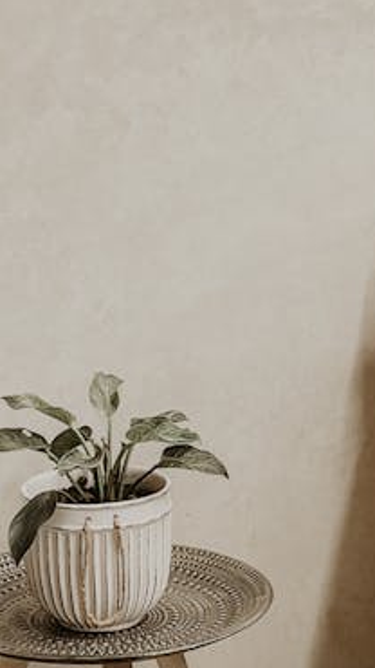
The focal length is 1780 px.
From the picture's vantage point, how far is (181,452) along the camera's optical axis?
1.97 m

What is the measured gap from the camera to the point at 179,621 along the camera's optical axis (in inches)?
77.3

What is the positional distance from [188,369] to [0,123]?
0.39 m

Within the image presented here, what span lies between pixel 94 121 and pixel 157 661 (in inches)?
26.2

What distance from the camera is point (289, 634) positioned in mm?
2333

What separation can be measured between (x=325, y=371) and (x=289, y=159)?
0.28m

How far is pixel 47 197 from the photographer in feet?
7.16

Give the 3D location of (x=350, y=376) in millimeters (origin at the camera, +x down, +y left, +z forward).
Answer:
(55, -211, 2289)

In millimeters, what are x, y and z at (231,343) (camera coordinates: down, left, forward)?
(13, -56, 2255)

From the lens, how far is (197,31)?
7.16 feet

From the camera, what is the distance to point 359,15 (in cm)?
222

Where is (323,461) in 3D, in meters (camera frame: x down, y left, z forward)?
(0.16, -0.18, 2.30)

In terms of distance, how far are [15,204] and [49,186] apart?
0.05 metres

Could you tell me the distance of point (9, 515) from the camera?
2240 mm

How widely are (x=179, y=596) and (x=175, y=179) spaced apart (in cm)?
52

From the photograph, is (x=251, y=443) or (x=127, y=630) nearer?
(x=127, y=630)

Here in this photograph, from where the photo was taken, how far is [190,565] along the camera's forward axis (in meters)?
2.15

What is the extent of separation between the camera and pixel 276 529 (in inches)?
90.7

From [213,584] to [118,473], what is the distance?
0.70 ft
